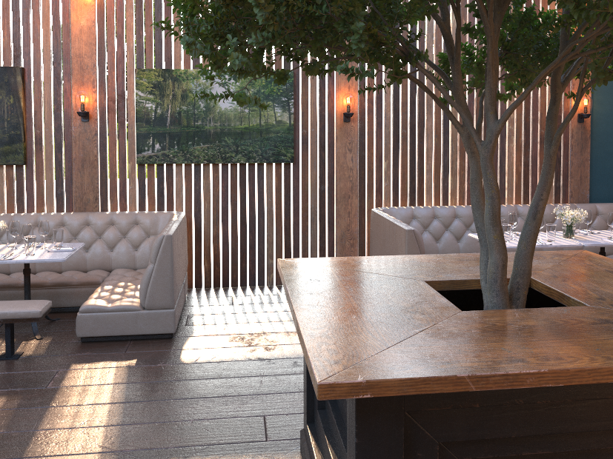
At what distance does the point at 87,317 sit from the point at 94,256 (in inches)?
57.5

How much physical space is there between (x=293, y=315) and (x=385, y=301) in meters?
0.38

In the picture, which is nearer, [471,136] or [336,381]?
[336,381]

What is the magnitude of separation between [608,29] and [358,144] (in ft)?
16.6

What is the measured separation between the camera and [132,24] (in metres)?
6.73

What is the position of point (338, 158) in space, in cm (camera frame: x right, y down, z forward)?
(35, -78, 715)

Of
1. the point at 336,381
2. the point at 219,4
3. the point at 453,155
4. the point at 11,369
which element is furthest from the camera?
the point at 453,155

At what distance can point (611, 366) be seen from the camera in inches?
75.1

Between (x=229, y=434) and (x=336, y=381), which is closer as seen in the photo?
(x=336, y=381)

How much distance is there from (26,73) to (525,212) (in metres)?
5.52

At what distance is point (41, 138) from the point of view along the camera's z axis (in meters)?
6.81

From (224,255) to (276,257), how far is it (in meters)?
0.56

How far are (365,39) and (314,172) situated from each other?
485 cm

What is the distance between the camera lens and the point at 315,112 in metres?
7.06

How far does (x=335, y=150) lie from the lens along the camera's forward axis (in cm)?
716

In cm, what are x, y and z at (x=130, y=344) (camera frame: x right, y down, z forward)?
(-139, 90, 537)

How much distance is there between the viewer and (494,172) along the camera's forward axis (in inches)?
102

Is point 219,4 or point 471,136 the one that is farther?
point 471,136

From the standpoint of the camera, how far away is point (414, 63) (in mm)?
2507

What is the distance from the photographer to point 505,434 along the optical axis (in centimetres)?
208

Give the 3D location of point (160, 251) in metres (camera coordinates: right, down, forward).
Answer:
(-1.17, 0.17, 5.36)

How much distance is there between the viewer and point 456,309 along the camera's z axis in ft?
8.30

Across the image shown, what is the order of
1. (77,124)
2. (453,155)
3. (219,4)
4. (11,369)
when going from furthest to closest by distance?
1. (453,155)
2. (77,124)
3. (11,369)
4. (219,4)
